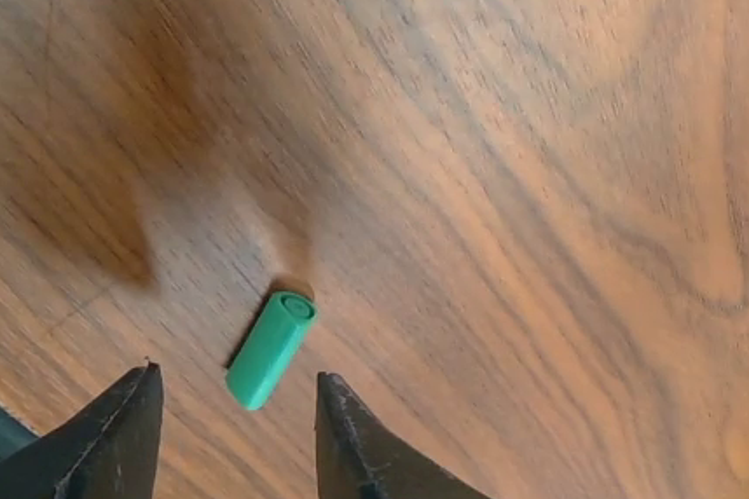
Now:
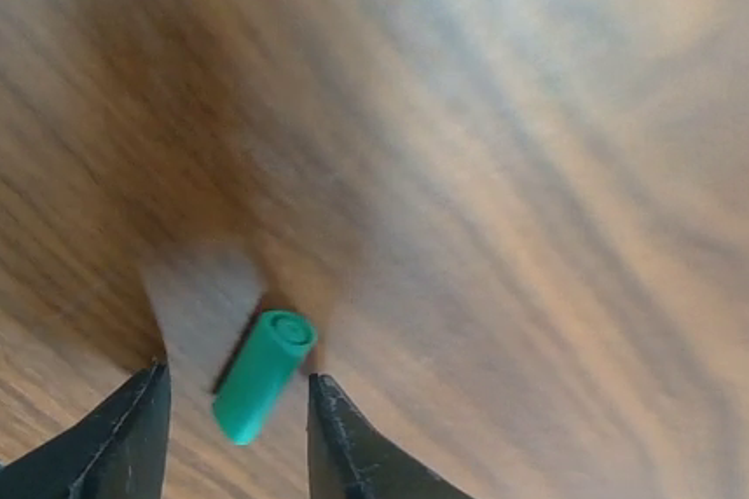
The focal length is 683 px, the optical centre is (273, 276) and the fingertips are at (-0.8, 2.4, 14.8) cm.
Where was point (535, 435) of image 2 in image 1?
[503, 414]
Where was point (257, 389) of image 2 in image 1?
[266, 362]
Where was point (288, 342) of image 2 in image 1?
[296, 316]
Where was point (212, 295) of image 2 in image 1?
[231, 277]
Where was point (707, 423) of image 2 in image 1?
[649, 404]
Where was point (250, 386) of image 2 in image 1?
[260, 360]
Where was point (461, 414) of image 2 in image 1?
[440, 392]
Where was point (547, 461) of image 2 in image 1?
[514, 439]
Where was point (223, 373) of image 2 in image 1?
[237, 349]
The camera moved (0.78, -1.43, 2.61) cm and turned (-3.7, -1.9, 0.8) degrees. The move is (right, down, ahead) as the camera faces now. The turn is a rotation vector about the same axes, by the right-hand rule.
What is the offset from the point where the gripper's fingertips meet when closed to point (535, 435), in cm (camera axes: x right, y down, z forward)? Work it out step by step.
In image 1: (503, 414)
Lens distortion: small
Corrected for the turn = (503, 414) rotated by (3.7, 1.9, -0.8) degrees = (527, 367)
Parallax in y = 367 - 435 = -68 px
Pixels from centre = 367 - 276 = 91 px
Depth = (focal length * move down - pixels from centre * move ahead) / parallax = (683 * (-1.43) - 91 * 2.61) / (-68) = (-976.69 - 237.51) / (-68) = -1214.2 / (-68) = 17.9 cm
Right of the camera = (x - centre x) * depth / focal length = (535 - 273) * 17.9 / 683 = 6.9 cm
Down from the camera = (y - centre y) * depth / focal length = (435 - 276) * 17.9 / 683 = 4.2 cm
From the fingertips = (right, down, depth) - fingertips = (6.9, 4.2, 17.9) - (-0.8, 2.4, 14.8) = (7.7, 1.8, 3.1) cm
Would the fingertips close on that exact spot? no
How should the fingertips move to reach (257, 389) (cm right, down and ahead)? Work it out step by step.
In image 1: (266, 362)
Lens distortion: small
Corrected for the turn = (266, 362) rotated by (3.7, 1.9, -0.8) degrees = (290, 317)
Parallax in y = 317 - 389 = -72 px
Pixels from centre = 317 - 276 = 41 px
Depth = (focal length * move down - pixels from centre * move ahead) / parallax = (683 * (-1.43) - 41 * 2.61) / (-72) = (-976.69 - 107.01) / (-72) = -1083.7 / (-72) = 15.1 cm
Right of the camera = (x - centre x) * depth / focal length = (257 - 273) * 15.1 / 683 = -0.4 cm
Down from the camera = (y - centre y) * depth / focal length = (389 - 276) * 15.1 / 683 = 2.5 cm
From the fingertips = (right, down, depth) - fingertips = (-0.4, 2.5, 15.1) - (-0.8, 2.4, 14.8) = (0.4, 0.1, 0.3) cm
Would the fingertips close on that exact spot? yes
